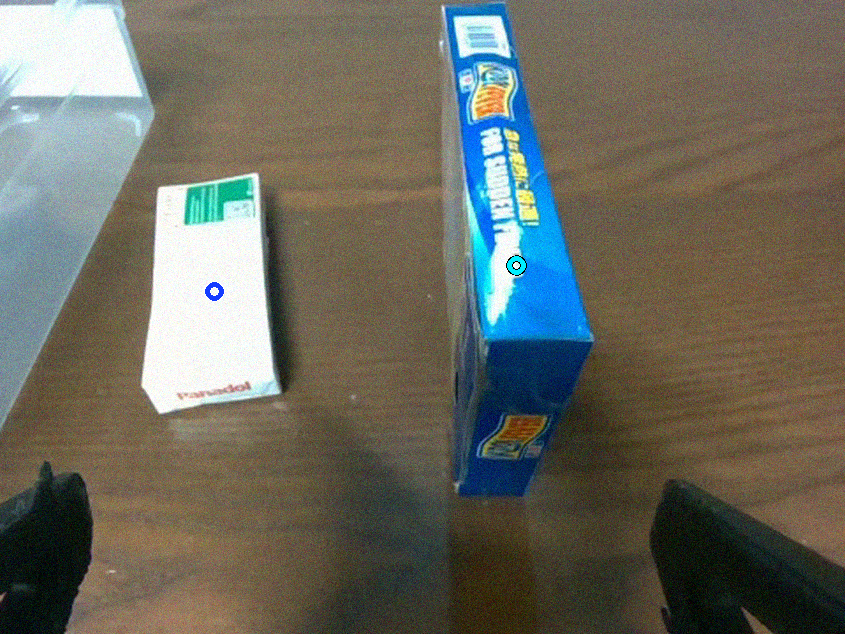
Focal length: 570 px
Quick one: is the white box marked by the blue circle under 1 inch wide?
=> no
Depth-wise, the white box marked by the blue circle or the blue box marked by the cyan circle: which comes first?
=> the blue box
